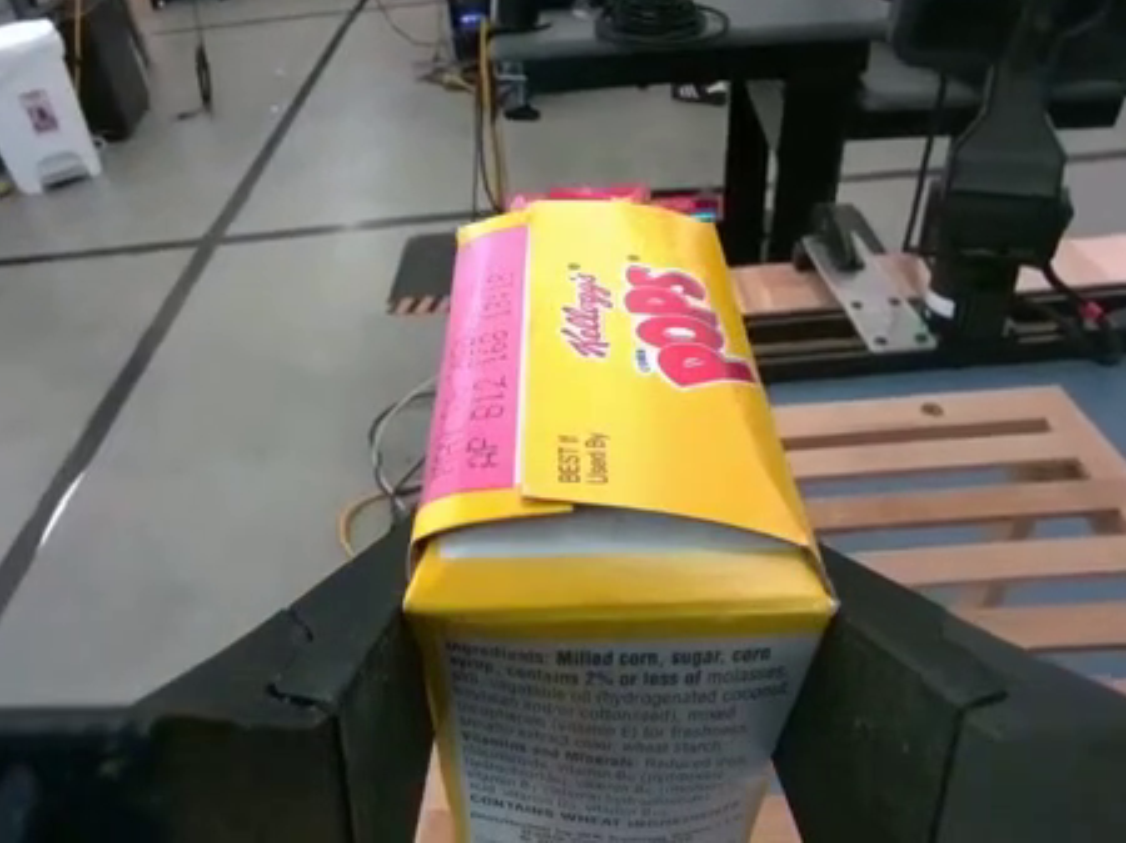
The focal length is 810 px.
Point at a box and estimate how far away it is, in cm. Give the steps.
Pixel: (619, 596)
Edge pixels: (416, 522), (804, 522)
Apparent size = 804 - 416 = 388 px
True size ≈ 3.7 cm
Depth = focal length · true size / apparent size = 810 · 3.7 / 388 = 7.7 cm
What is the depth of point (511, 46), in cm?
95.7
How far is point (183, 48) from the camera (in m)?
5.049
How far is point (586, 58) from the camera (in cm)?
93.2
